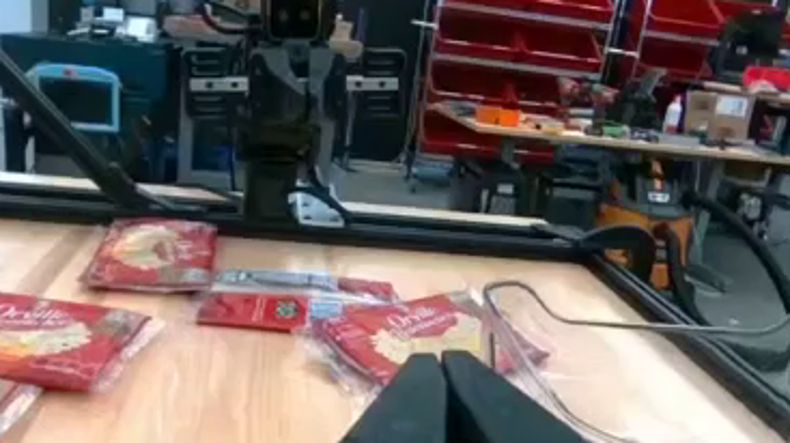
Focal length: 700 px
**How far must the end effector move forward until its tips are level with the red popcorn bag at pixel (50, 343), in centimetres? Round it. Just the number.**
31

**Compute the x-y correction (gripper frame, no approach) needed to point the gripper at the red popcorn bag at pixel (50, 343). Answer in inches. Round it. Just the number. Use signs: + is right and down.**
[-8, 6]

